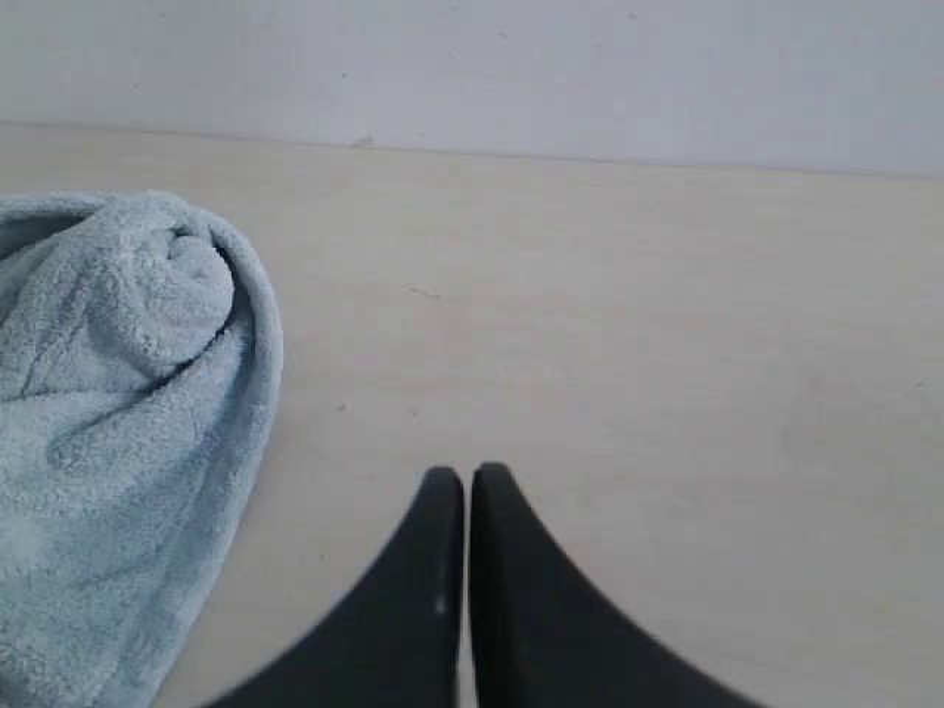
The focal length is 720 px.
the towel at pixel (x=117, y=428) separation from fingertips (cm) ... 26
